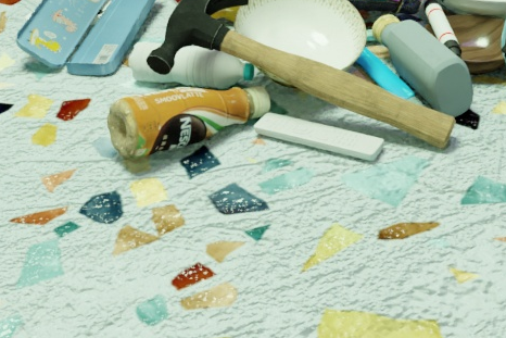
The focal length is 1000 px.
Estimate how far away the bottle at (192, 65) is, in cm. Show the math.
Opposite edges: (128, 61), (257, 72)
Physical size across the line of sight ≈ 14.4 cm
Apparent size = √((257 − 128)² + (72 − 61)²) = 129 px
Depth = focal length × physical size ÷ apparent size = 1000 × 14.4 ÷ 129 = 111.6 cm
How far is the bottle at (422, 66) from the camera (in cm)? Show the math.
Opposite edges: (381, 15), (469, 109)
Physical size across the line of sight ≈ 14.0 cm
Apparent size = √((469 − 381)² + (109 − 15)²) = 129 px
Depth = focal length × physical size ÷ apparent size = 1000 × 14.0 ÷ 129 = 108.5 cm
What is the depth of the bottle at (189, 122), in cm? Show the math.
Opposite edges: (109, 132), (270, 99)
Physical size across the line of sight ≈ 16.4 cm
Apparent size = √((270 − 109)² + (132 − 99)²) = 164 px
Depth = focal length × physical size ÷ apparent size = 1000 × 16.4 ÷ 164 = 100.0 cm
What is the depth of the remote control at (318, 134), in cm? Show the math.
Opposite edges: (256, 121), (381, 151)
Physical size across the line of sight ≈ 12.8 cm
Apparent size = √((381 − 256)² + (151 − 121)²) = 129 px
Depth = focal length × physical size ÷ apparent size = 1000 × 12.8 ÷ 129 = 99.2 cm
